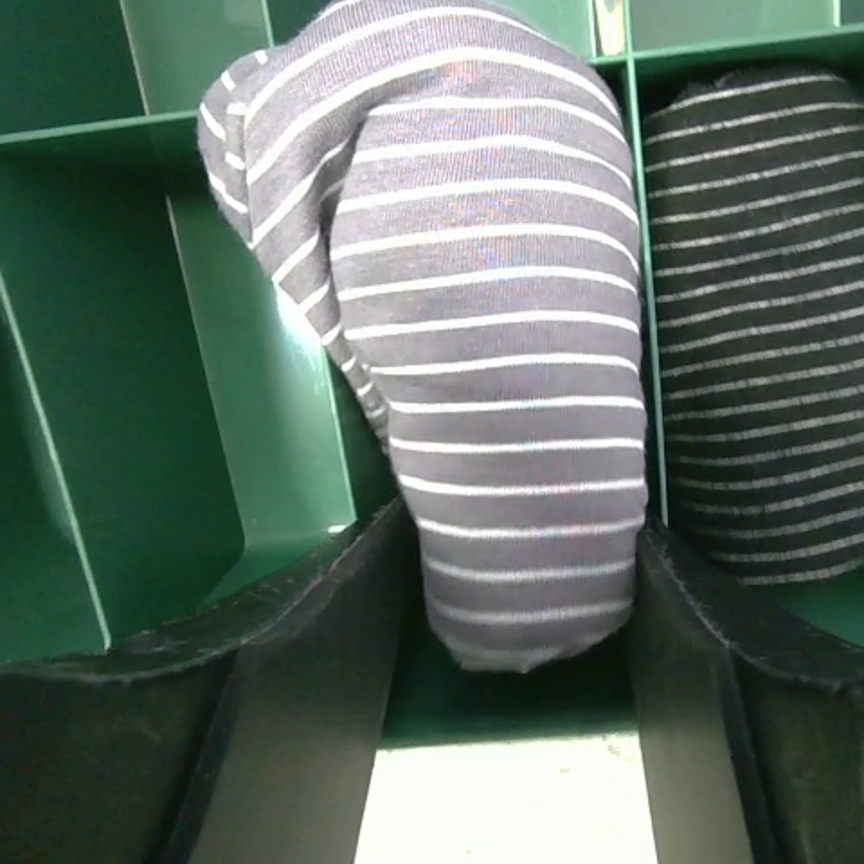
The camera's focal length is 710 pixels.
If the robot shifts sideways to the camera's right, does it go toward or away from the dark striped roll? -> toward
Of the two upright gridlines in a rule-of-thirds overlay, which one, right or left, is more distant from the green divided tray at (72, 360)? -> right
